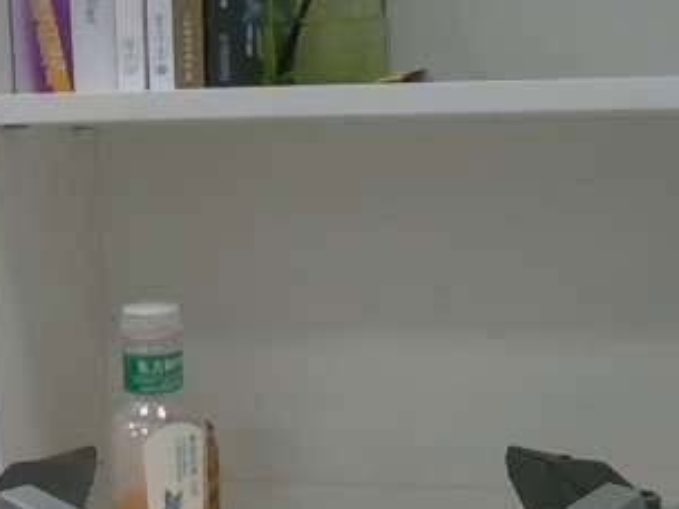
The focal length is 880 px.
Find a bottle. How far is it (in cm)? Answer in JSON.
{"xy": [161, 449], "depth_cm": 58.3}
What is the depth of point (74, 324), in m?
0.73
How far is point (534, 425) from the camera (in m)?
0.77
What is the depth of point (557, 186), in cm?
74.3
